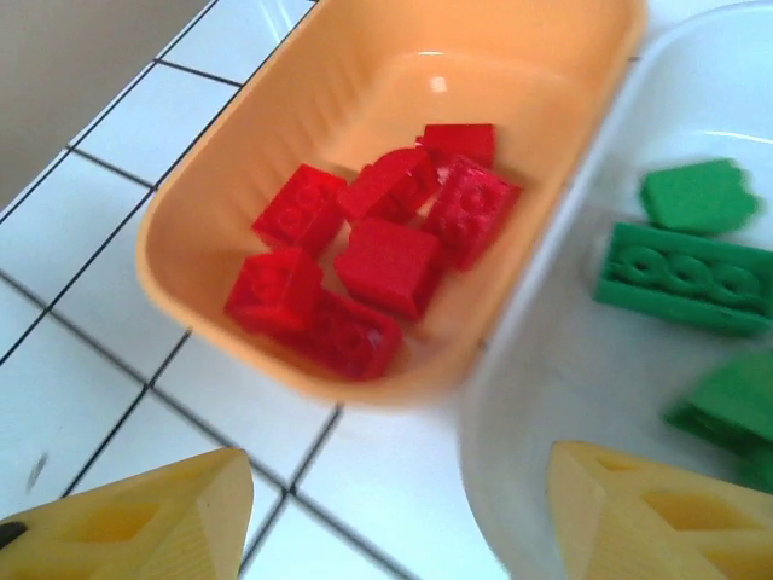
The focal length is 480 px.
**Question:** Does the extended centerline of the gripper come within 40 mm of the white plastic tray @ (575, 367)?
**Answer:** No.

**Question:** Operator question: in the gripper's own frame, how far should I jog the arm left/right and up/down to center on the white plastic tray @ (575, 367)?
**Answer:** 79 mm right / 47 mm down.

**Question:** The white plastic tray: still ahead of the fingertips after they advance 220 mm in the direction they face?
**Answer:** No.

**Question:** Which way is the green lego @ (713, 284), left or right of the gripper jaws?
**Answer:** Right.

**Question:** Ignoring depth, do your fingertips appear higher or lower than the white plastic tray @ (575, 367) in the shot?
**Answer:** Lower.

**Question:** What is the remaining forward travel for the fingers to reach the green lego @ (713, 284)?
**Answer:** Approx. 102 mm.

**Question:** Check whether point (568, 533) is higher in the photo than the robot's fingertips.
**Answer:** No.

